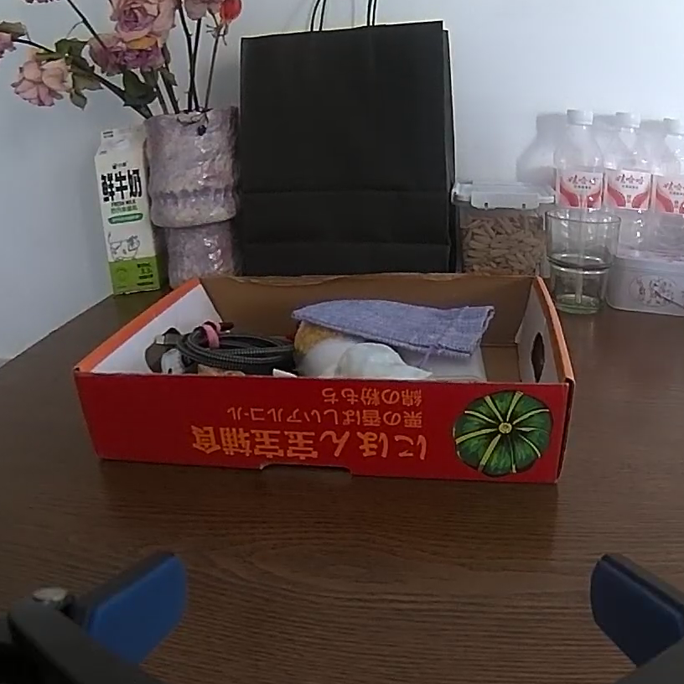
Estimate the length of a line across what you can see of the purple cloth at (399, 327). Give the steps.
Actual size ≈ 13.2 cm
Edge pixels: (309, 322), (483, 332)
Apparent size = √((483 - 309)² + (332 - 322)²) = 174 px
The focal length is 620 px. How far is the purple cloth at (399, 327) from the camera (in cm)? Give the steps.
Depth = focal length × actual size / apparent size = 620 × 13.2 / 174 = 47.0 cm
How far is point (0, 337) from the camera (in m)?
1.018
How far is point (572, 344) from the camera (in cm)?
59.1
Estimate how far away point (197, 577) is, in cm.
31.9
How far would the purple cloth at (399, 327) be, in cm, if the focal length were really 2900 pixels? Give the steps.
Depth = focal length × actual size / apparent size = 2900 × 13.2 / 174 = 220.0 cm
